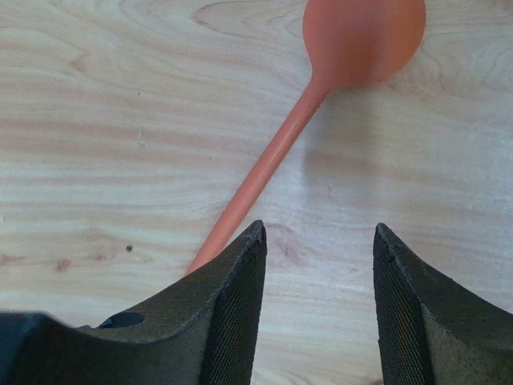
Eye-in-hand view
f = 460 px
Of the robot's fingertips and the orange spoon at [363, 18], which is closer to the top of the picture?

The orange spoon at [363, 18] is nearer the top of the picture than the robot's fingertips.

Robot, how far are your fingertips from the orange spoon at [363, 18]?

Something like 7 centimeters.

